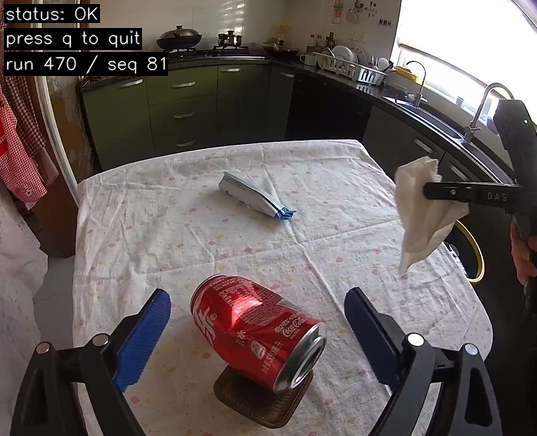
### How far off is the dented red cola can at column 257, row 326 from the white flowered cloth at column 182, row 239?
~178 millimeters

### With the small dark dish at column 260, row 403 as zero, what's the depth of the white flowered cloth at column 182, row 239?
~145 millimeters

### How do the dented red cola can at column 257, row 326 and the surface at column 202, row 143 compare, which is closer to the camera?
the dented red cola can at column 257, row 326

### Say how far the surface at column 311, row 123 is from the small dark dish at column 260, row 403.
~1375 millimeters

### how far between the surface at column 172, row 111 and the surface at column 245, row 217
~1294 millimeters

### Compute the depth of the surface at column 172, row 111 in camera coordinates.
~1267 millimeters

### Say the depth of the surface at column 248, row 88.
~1423 millimeters

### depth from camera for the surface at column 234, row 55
~1292 millimeters

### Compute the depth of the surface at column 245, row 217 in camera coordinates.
~326 millimeters

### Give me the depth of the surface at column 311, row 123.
~1283 millimeters

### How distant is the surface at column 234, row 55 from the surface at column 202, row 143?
~696 millimeters

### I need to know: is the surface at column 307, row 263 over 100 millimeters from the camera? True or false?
true

